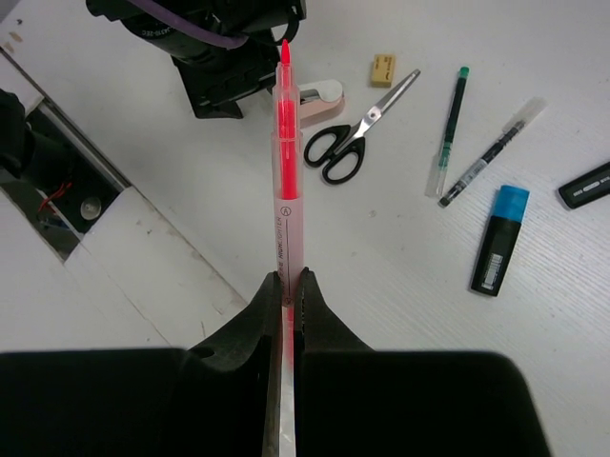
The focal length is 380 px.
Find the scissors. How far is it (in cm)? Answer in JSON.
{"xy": [348, 143], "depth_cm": 40.7}
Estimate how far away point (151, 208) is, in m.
0.452
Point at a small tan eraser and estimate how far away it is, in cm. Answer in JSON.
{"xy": [383, 69], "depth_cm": 40.5}
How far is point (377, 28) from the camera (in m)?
0.427
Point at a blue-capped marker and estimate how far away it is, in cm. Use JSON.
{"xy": [498, 249], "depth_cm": 34.5}
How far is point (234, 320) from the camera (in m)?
0.096
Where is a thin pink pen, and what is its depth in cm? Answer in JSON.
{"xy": [287, 182], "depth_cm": 12.0}
